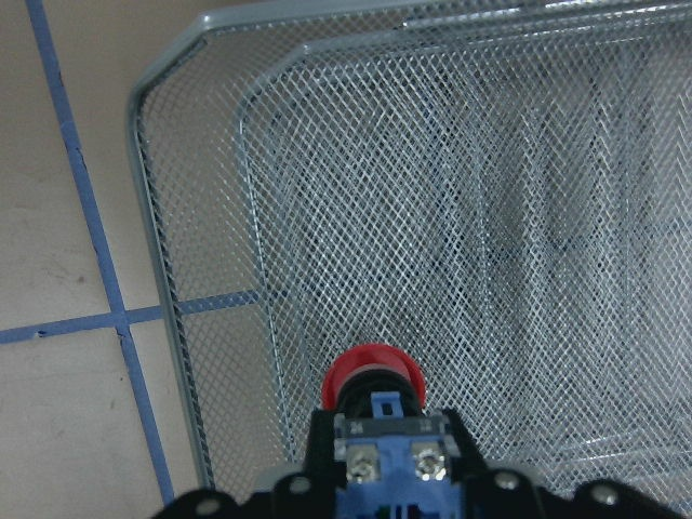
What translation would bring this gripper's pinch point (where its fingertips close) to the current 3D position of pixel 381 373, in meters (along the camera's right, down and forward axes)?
(0.001, -0.015, 0.028)

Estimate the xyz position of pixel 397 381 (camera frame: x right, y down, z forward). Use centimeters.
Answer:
(1.8, 4.4, 18.4)

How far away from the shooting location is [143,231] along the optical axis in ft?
1.133

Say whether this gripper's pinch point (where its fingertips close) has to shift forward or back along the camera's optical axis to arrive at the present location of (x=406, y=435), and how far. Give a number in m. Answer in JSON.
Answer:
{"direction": "back", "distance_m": 0.025}

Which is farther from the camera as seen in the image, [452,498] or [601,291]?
[601,291]

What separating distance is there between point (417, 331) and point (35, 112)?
28.4 centimetres

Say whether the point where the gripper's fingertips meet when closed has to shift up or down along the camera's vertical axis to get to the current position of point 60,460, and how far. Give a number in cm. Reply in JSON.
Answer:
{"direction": "down", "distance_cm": 9.3}

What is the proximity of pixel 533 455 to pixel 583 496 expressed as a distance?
0.754 ft

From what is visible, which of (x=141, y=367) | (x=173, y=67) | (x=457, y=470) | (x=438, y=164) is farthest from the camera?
(x=141, y=367)

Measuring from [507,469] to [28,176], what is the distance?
347 mm

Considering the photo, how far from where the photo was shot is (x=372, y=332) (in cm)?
31.0

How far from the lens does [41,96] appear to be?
0.325 m

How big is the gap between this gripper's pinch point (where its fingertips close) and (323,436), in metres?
0.029

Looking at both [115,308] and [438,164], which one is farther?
[115,308]

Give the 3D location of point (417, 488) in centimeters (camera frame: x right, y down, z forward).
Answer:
(1.8, 5.7, 12.5)

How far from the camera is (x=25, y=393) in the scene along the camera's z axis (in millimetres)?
367

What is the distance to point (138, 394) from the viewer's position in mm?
371

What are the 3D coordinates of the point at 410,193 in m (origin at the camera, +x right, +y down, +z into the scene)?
(0.037, -0.040, 0.293)

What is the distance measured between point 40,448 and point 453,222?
1.135 ft

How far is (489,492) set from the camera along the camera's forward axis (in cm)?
11.0

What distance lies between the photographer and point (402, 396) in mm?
172

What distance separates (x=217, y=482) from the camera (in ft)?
1.267

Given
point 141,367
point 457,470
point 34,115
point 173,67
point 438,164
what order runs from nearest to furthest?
point 457,470 < point 173,67 < point 438,164 < point 34,115 < point 141,367

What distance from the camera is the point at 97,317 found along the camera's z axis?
1.172ft

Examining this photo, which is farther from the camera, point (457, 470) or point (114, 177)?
point (114, 177)

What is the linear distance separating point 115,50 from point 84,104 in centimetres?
4.0
